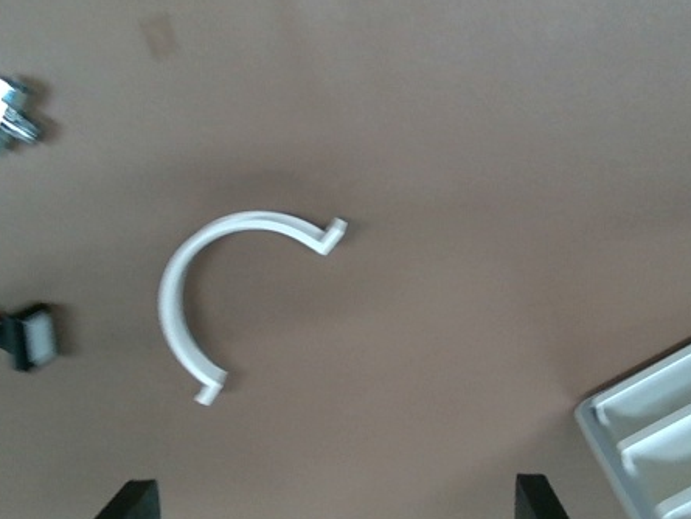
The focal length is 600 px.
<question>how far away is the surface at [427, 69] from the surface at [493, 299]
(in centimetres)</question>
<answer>19.6 centimetres</answer>
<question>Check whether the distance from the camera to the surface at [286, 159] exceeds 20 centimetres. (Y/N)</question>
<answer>Y</answer>
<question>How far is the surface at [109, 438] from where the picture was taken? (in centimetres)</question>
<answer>56.2 centimetres</answer>
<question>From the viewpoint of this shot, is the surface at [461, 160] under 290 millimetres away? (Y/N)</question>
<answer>N</answer>
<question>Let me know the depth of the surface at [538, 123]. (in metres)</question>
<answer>0.460 metres</answer>
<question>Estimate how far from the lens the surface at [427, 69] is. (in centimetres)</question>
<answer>45.1 centimetres</answer>
